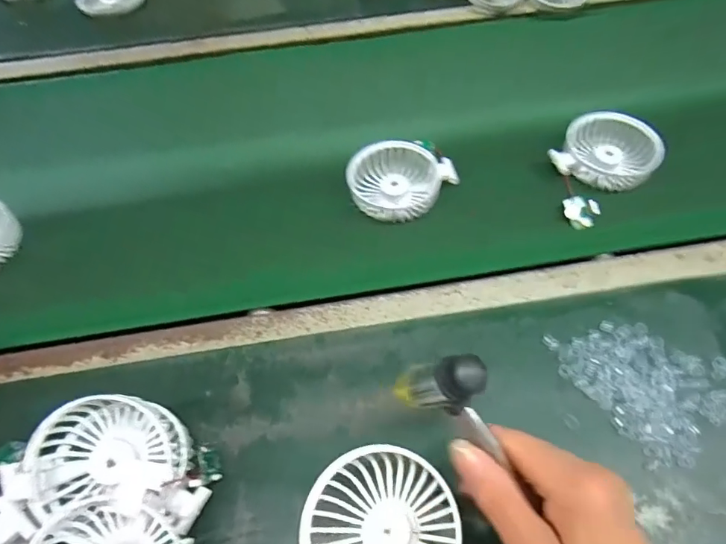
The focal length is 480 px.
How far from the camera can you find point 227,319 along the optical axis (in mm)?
427

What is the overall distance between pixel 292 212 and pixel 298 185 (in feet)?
0.112

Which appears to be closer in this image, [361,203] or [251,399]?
[251,399]

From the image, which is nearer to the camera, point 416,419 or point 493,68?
point 416,419

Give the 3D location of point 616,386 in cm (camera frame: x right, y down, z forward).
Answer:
(19.5, 8.8, 35.9)

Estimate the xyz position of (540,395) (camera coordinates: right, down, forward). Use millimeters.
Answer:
(138, 96, 365)

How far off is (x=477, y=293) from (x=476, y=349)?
5.6cm

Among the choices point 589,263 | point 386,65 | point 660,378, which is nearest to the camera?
point 660,378

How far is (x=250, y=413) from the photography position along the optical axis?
1.235ft

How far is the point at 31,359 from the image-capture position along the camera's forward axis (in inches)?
16.41

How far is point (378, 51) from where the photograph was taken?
0.599 meters

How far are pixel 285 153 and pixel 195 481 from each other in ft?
1.249

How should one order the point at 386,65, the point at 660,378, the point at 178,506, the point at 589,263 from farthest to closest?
the point at 386,65 → the point at 589,263 → the point at 660,378 → the point at 178,506

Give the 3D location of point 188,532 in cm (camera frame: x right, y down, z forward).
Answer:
(-11.5, 17.2, 32.1)

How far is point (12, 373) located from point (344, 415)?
27.9 centimetres

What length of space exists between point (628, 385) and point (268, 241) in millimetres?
403

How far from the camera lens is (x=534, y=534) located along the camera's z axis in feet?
0.740

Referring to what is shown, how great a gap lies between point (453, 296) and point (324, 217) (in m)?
0.238

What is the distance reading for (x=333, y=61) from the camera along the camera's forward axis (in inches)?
23.39

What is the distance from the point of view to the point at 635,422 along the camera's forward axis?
34.5 centimetres

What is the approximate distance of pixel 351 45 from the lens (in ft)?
1.938

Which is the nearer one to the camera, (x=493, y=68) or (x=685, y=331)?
(x=685, y=331)

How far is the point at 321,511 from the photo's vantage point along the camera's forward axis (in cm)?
28.3
